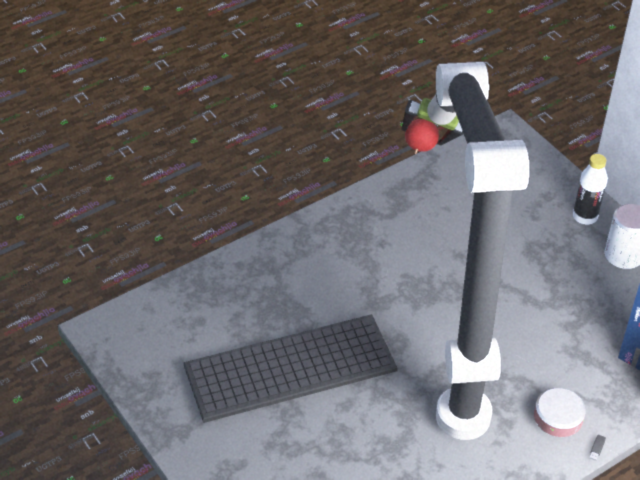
Prompt: Is the bottle's width bigger than 0.07m? Yes or no?
Response: No

Prompt: Guess the length of the keyboard. A rough figure will do.
Response: 0.4m

Prompt: Can you tell how far the bottle is from the camera? A rough figure will do.
Response: 2.6m

